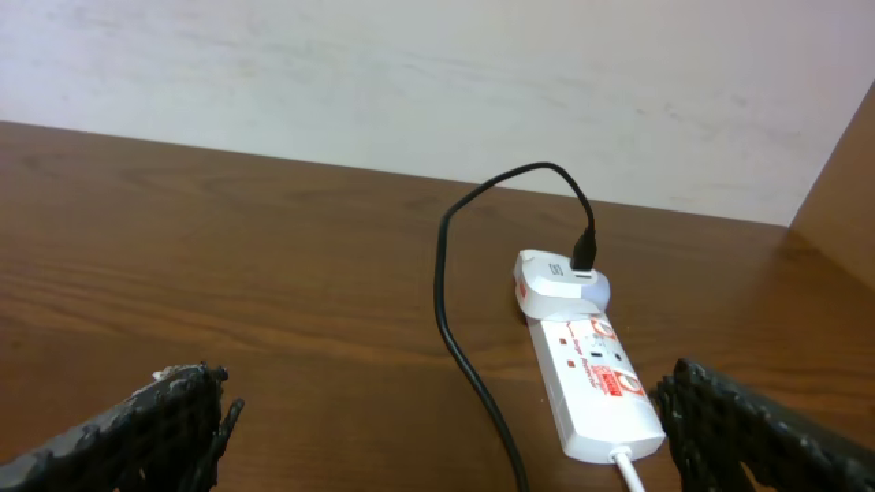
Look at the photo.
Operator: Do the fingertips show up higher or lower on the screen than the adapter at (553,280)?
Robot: lower
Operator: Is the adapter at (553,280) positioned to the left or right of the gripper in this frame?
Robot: right
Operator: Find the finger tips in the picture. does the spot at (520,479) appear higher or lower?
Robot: lower
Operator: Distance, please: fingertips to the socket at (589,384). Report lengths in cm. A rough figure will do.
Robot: 22
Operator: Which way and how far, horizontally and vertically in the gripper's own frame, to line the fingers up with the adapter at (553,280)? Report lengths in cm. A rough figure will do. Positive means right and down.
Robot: 9, 9
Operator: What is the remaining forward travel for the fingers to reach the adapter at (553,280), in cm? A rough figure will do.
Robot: 22
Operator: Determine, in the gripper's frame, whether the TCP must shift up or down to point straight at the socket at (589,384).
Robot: down
